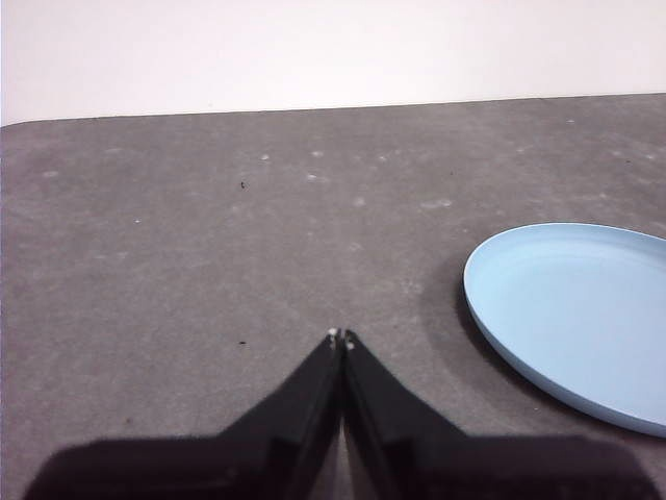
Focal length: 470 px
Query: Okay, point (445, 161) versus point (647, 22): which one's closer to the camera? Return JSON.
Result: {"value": "point (445, 161)"}
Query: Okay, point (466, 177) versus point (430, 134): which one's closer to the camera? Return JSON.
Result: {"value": "point (466, 177)"}
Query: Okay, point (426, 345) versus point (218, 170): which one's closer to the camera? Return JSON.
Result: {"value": "point (426, 345)"}
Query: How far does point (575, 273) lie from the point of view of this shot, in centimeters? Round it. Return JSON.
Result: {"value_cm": 37}
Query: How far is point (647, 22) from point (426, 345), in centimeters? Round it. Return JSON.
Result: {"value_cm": 79}
